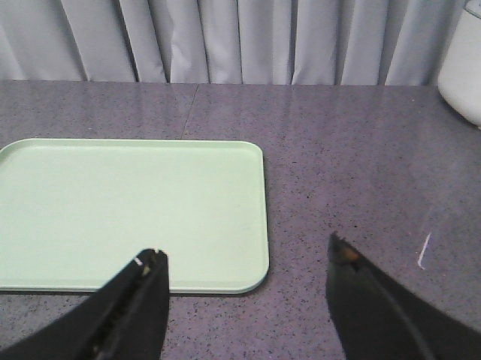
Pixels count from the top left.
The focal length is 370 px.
The lateral correction needed for the tray at 86,202 is to the left.
The fingertips would draw even with the tray at 86,202 after a forward move of 31.6 centimetres.
